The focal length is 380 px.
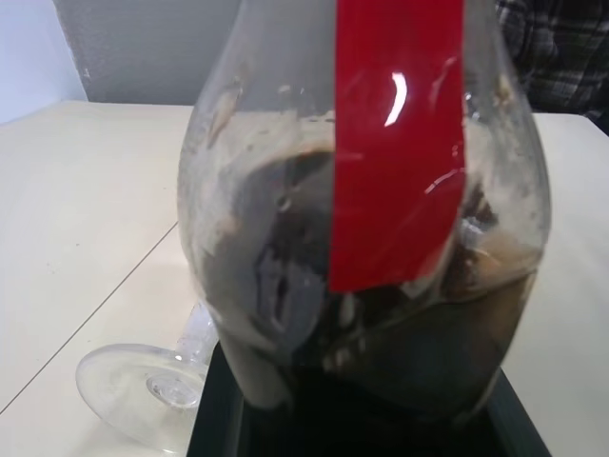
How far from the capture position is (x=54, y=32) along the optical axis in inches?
25.13

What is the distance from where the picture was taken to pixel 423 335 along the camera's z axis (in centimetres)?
6.7

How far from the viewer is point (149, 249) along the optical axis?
0.962 ft

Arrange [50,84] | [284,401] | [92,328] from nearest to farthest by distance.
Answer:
1. [284,401]
2. [92,328]
3. [50,84]

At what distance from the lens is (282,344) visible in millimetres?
73

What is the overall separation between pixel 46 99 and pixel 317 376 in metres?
0.775

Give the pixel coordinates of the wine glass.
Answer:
[143, 387]

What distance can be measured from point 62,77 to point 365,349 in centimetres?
80.5

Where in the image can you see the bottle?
(371, 238)

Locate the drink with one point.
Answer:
[285,315]

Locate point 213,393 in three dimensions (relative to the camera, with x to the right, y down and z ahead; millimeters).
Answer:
(-16, 28, 66)

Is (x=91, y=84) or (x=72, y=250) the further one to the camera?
(x=91, y=84)

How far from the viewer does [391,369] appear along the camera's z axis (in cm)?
6.2

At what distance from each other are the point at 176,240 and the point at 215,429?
258 millimetres

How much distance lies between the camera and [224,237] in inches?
6.94

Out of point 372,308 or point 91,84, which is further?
point 91,84

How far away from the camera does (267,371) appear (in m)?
0.063

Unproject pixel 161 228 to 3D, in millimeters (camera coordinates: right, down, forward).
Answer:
(-120, -4, 316)

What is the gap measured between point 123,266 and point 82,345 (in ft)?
0.245

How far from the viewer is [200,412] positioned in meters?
0.065
